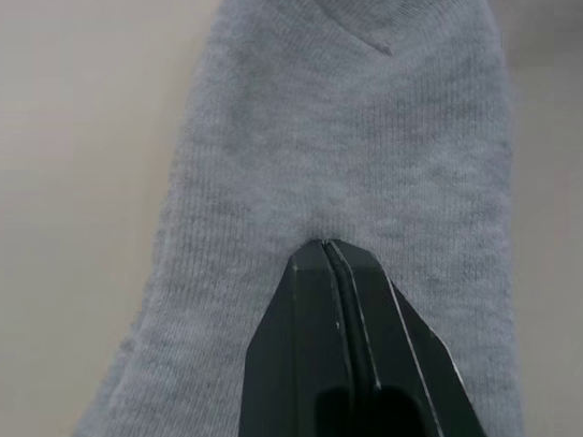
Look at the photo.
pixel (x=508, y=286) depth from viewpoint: 0.094 m
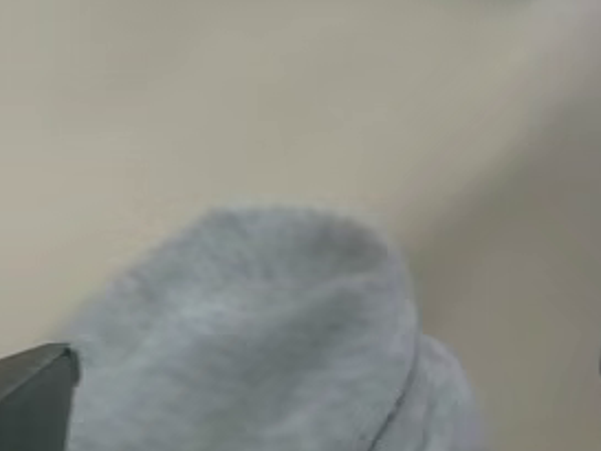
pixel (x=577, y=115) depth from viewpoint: 0.260 m
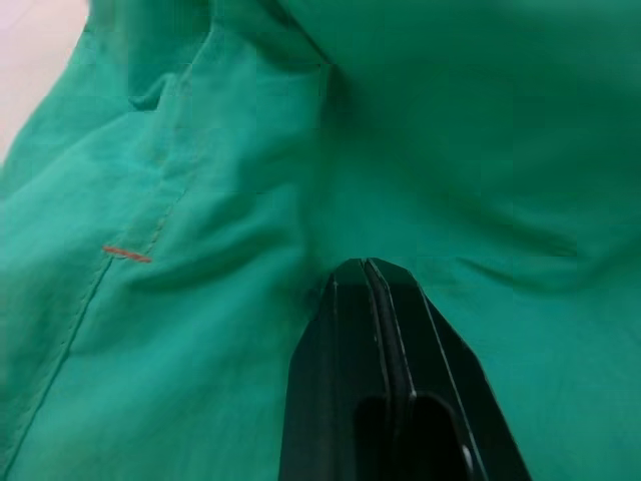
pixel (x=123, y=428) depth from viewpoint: 0.062 m
